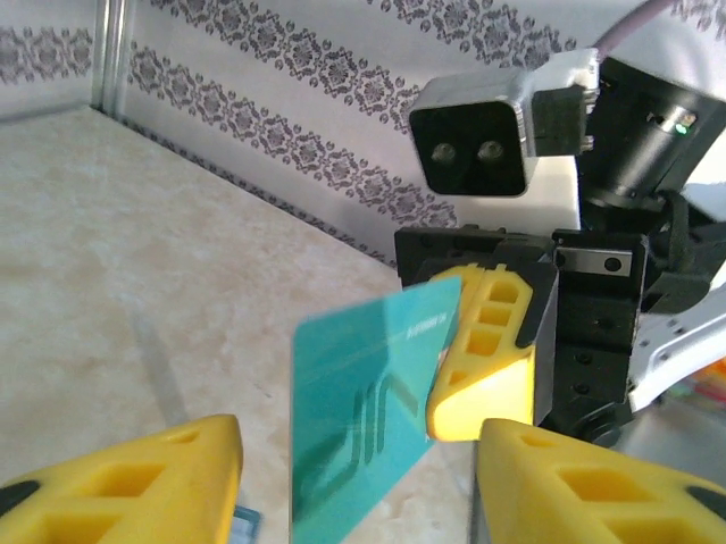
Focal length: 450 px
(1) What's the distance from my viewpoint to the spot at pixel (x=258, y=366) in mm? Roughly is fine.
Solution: About 443 mm.
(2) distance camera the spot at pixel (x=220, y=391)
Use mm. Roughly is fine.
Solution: 402 mm or so.
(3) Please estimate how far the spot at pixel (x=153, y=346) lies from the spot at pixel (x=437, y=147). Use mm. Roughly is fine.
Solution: Around 347 mm, point to point.
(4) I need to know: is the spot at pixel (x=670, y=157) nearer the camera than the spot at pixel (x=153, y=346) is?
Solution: yes
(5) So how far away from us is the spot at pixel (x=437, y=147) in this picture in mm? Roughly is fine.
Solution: Approximately 173 mm.
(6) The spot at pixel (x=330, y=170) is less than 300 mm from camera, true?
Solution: no
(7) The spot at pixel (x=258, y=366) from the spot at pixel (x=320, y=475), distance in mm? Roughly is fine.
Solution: approx 367 mm
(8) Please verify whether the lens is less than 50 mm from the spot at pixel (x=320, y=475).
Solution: no
